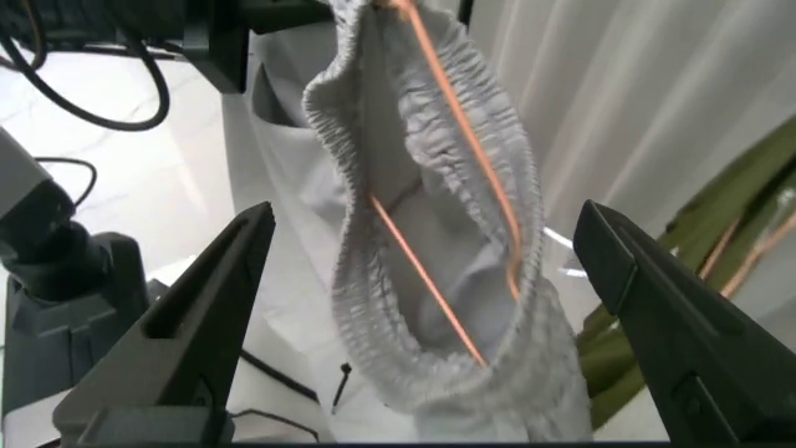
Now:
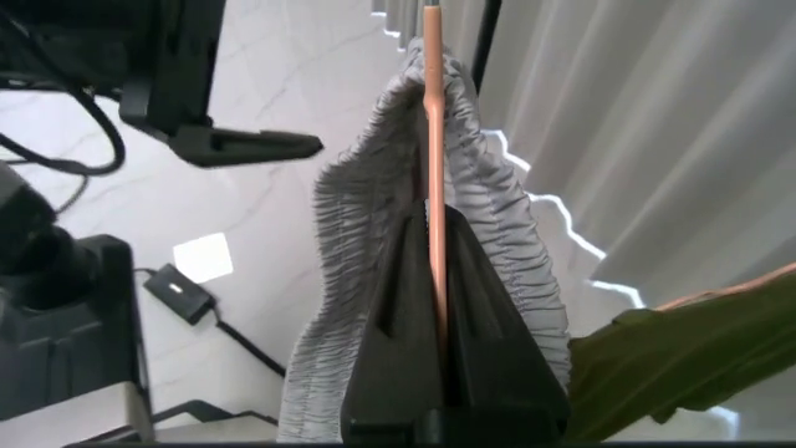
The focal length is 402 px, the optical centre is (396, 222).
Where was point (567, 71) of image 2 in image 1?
[530, 75]
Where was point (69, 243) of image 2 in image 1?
[84, 237]
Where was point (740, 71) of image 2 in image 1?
[680, 65]
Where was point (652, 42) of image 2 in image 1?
[603, 44]
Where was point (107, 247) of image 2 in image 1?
[115, 241]
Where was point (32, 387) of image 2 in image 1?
[55, 372]
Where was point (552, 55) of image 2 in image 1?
[515, 61]
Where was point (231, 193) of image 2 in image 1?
[213, 206]
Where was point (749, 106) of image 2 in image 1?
[690, 95]
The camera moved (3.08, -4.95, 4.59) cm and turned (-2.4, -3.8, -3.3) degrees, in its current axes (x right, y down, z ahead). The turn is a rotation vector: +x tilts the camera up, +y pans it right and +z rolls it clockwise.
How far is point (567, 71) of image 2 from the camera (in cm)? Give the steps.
In image 1: (530, 75)
Lens distortion: small
Corrected for the turn = (530, 75) rotated by (2.4, 3.8, 3.3) degrees = (572, 61)
Shift in y = 61 - 71 = -10 px
Pixels from centre = 61 - 222 = -161 px
Depth = (focal length × move down - pixels from centre × move ahead) / shift = (402 × (-4.95) - (-161) × 4.59) / (-10) = (-1989.9 - (-738.99)) / (-10) = -1250.91 / (-10) = 125.1 cm
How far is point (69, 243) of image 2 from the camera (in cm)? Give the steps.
In image 1: (84, 237)
Lens distortion: too large to triangulate
Estimated depth ≈ 45.1 cm
